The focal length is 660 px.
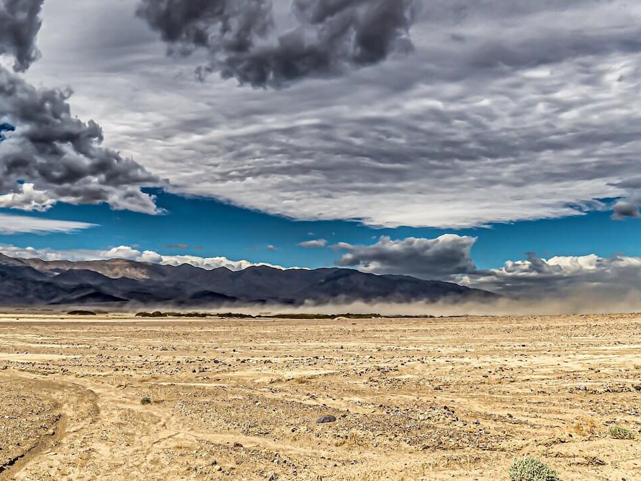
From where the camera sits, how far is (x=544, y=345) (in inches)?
1218

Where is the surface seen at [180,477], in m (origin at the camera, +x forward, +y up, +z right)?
(10.44, -3.82, -2.27)

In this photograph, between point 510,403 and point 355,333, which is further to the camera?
point 355,333

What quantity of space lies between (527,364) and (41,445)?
1658cm

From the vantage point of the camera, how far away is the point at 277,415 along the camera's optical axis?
15.0 m

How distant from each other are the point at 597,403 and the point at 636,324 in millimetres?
31937

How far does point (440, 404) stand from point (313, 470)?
244 inches

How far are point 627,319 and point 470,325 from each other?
38.4ft

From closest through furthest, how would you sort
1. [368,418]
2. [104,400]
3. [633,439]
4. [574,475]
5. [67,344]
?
1. [574,475]
2. [633,439]
3. [368,418]
4. [104,400]
5. [67,344]

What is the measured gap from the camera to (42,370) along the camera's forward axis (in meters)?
24.1

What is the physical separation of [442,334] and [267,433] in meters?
29.8

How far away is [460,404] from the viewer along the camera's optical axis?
16195 millimetres

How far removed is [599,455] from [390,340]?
86.4ft

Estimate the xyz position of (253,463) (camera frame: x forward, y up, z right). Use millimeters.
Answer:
(11089, -3788, -1153)

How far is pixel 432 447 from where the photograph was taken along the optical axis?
12033 millimetres

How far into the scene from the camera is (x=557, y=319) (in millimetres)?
57536

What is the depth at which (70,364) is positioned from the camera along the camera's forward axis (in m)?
25.9

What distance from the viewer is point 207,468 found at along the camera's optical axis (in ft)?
35.5

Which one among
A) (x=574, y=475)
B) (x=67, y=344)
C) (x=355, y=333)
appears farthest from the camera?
(x=355, y=333)

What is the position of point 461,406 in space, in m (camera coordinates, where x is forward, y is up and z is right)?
(16.01, -3.95, 3.32)

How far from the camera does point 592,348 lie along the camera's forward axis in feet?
93.5

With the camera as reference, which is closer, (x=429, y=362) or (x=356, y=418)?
(x=356, y=418)
